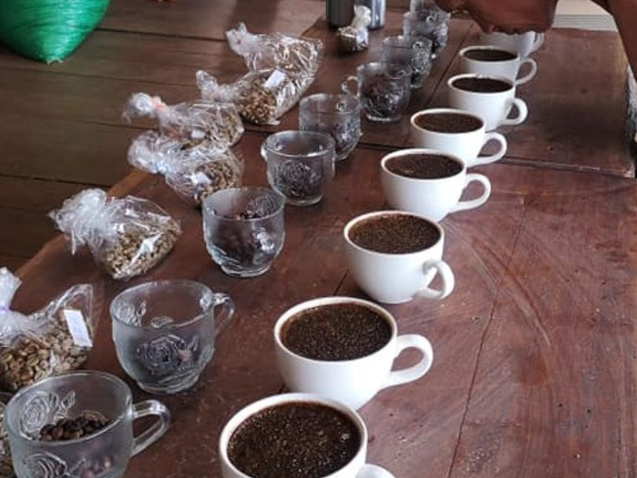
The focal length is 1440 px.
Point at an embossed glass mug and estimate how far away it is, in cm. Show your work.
Pixel: (86, 453)
Opposite edges: (13, 470), (157, 400)
Apparent size = √((157 - 13)² + (470 - 400)²) = 160 px
Physical size ≈ 10.8 cm
Depth = focal length × physical size / apparent size = 1440 × 10.8 / 160 = 97.2 cm
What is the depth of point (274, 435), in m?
0.988
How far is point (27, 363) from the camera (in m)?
1.087
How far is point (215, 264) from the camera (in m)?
1.291
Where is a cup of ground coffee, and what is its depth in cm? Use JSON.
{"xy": [300, 466], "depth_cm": 95.6}
